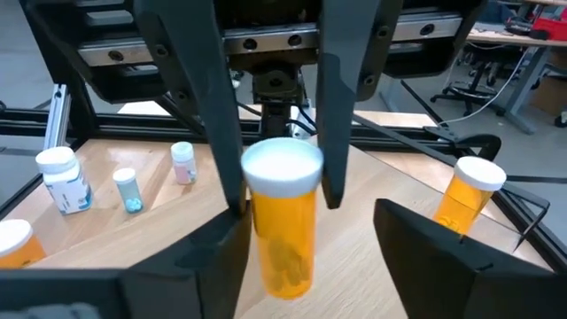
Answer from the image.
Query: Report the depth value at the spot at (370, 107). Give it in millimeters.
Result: That's 2732 mm.
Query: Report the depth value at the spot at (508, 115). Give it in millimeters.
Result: That's 2711 mm.
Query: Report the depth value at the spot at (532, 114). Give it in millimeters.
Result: That's 2853 mm.
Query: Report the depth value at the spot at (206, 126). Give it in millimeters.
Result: That's 93 mm.
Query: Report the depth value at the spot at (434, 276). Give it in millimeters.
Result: That's 69 mm.
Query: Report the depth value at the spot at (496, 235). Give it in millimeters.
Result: That's 209 mm.
